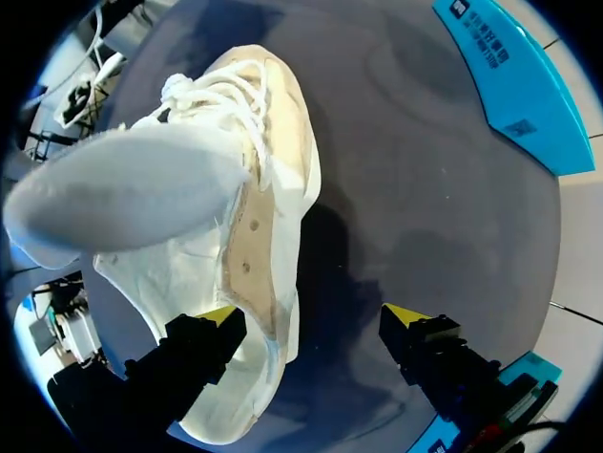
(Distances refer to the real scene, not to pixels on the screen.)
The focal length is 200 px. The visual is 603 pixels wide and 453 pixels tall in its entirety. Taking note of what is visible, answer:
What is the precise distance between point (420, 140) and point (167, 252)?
276 mm

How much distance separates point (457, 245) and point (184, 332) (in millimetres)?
233

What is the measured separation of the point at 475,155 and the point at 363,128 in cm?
14.6

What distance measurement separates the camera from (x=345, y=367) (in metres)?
0.167

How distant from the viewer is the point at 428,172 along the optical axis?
162 millimetres

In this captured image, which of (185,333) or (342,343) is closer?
(185,333)

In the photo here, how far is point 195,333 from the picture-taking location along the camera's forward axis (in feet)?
0.221

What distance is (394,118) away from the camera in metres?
0.163

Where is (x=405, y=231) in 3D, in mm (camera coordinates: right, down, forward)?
(94, 4, 164)

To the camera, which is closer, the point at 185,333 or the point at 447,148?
the point at 185,333

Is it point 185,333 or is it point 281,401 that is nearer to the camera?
point 185,333

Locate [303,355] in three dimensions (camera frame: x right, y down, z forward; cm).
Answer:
(0.1, 12.8, 17.0)

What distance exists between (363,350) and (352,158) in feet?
0.606

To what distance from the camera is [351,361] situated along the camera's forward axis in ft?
0.548

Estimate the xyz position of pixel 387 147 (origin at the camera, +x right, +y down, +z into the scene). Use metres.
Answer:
(0.079, -0.074, 0.164)

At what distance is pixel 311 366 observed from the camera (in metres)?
0.170

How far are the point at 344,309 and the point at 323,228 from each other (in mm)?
75

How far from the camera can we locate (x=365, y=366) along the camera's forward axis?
0.166 meters

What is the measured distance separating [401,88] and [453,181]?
0.381 ft

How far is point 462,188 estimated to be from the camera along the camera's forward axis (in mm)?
160

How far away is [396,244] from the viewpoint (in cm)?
16.5
